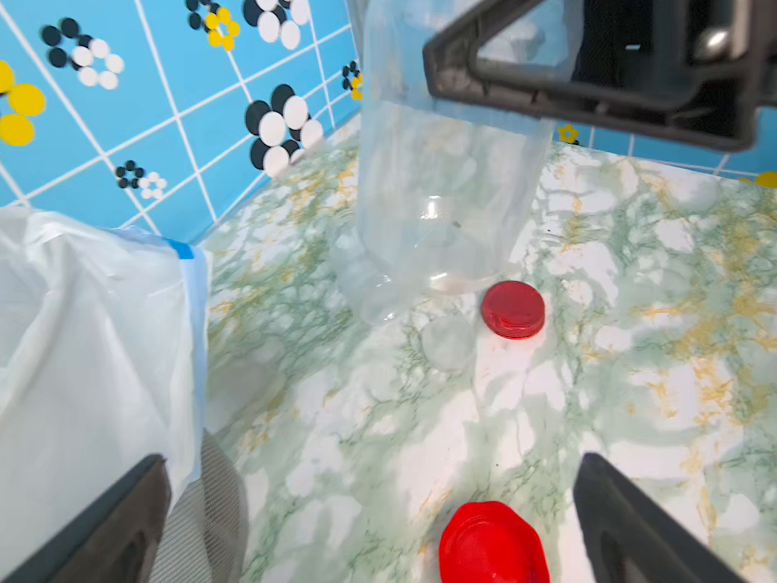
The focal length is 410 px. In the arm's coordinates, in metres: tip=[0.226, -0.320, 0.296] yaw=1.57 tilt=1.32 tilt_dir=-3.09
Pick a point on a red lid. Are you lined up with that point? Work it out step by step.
Red lid: pixel (495, 566)
Going straight down, the gripper lands: below the image
Error right in the image ≈ 0.045 m
Error up in the image ≈ 0.041 m
Image right, in the arm's axes = (cos(yaw), sin(yaw)) = (cos(1.57), sin(1.57)) = (0.001, 1.000)
Image up, in the arm's axes = (-sin(yaw), cos(yaw)) = (-1.000, 0.001)
Move = error right × image right + error up × image up = 0.045 × (0.001, 1.000) + 0.041 × (-1.000, 0.001) = (-0.041, 0.045) m
New position = tip + move = (0.226, -0.320) + (-0.041, 0.045) = (0.185, -0.275) m
Distance to move = √((-0.041)² + 0.045²) = 0.061 m
Lined up (within 0.02 m)? 0.061 ≥ 0.02, so no
